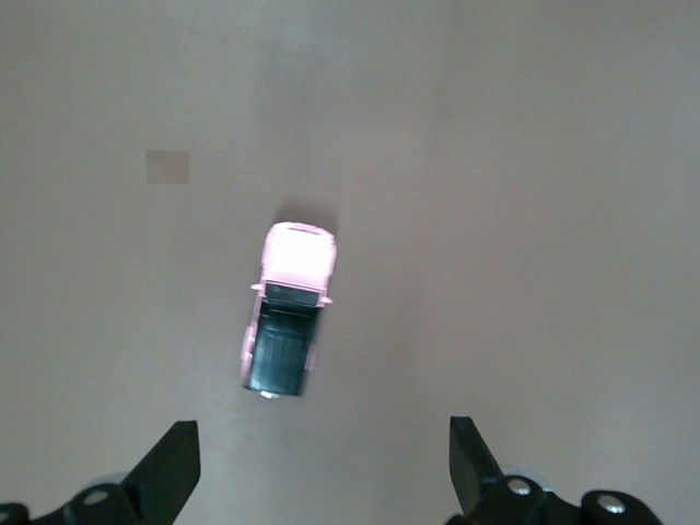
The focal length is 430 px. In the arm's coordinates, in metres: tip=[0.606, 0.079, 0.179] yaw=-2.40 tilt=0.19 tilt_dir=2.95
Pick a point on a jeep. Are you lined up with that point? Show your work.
Jeep: at (287, 313)
Where the gripper would land: (315, 306)
Offset right in the image ≈ -0.021 m
Offset up in the image ≈ -0.004 m
Image right, in the arm's axes = (cos(yaw), sin(yaw)) = (cos(-2.40), sin(-2.40)) = (-0.737, -0.675)
Image up, in the arm's axes = (-sin(yaw), cos(yaw)) = (0.675, -0.737)
Move = offset right * image right + offset up * image up = -0.021 * (-0.737, -0.675) + (-0.004) * (0.675, -0.737) = (0.013, 0.017) m
New position = tip + move = (0.606, 0.079) + (0.013, 0.017) = (0.619, 0.096) m
Distance to move = sqrt(0.013^2 + 0.017^2) = 0.021 m
Lined up (within 0.02 m)? 0.021 >= 0.02, so no
